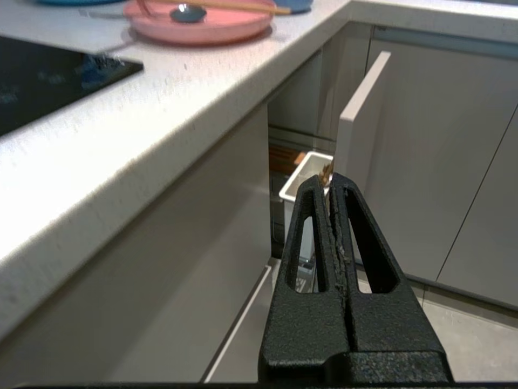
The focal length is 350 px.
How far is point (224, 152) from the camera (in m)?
0.40
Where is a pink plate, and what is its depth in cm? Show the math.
Location: (227, 26)
Edge pixels: (130, 18), (260, 32)
Apparent size = √((260 - 130)² + (32 - 18)²) = 131 px
Physical size ≈ 14.8 cm
Depth = focal length × physical size / apparent size = 350 × 14.8 / 131 = 39.5 cm
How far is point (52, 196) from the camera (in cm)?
19.7
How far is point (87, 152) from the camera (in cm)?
22.8
